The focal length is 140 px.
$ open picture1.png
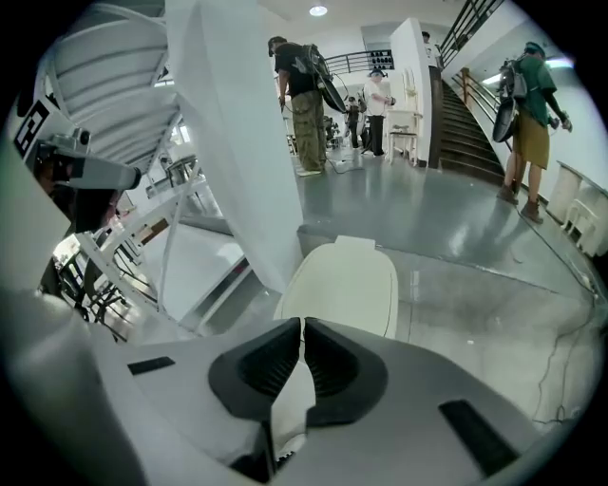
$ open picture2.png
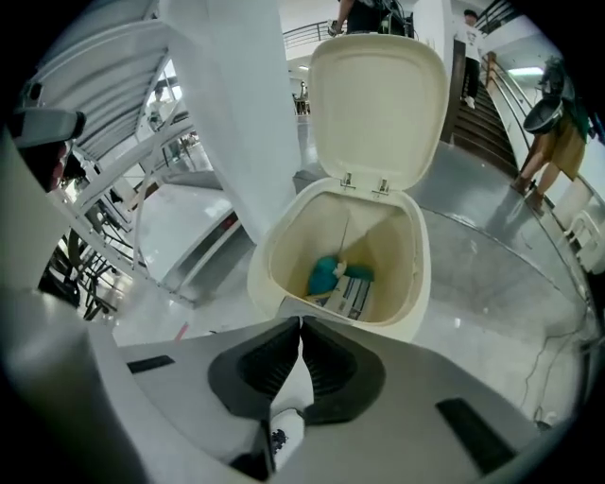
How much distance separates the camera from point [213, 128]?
278 millimetres
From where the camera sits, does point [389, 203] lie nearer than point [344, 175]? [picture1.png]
yes
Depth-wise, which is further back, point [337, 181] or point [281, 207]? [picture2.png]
point [281, 207]
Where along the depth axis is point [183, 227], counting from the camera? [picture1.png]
1340 millimetres
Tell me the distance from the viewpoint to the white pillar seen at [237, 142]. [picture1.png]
321 millimetres
